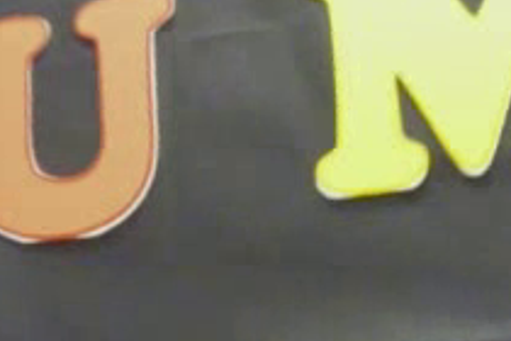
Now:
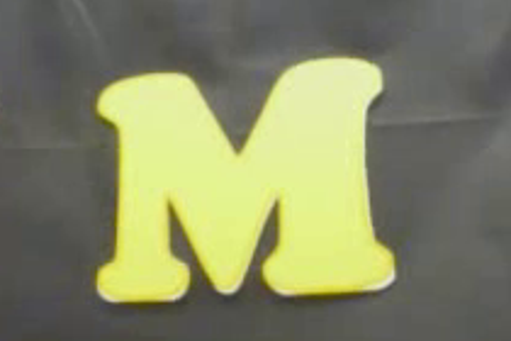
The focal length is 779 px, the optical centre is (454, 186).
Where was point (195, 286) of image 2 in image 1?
[436, 169]
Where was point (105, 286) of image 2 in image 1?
[327, 180]
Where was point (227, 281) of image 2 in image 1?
[474, 160]
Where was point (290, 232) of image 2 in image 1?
out of view
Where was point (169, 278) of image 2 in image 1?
[404, 164]
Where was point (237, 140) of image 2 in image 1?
[470, 0]
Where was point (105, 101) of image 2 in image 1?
out of view
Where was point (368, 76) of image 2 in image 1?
out of view
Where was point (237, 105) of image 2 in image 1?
out of view
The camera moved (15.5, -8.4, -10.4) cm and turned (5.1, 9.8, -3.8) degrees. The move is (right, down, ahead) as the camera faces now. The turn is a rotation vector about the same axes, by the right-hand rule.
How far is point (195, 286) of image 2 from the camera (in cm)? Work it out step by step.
Match in image 1: (436, 169)
Lens distortion: too large to triangulate
Estimated depth ≈ 85.3 cm
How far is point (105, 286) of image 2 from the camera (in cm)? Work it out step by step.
Match in image 1: (327, 180)
Lens distortion: too large to triangulate
Estimated depth ≈ 84.4 cm
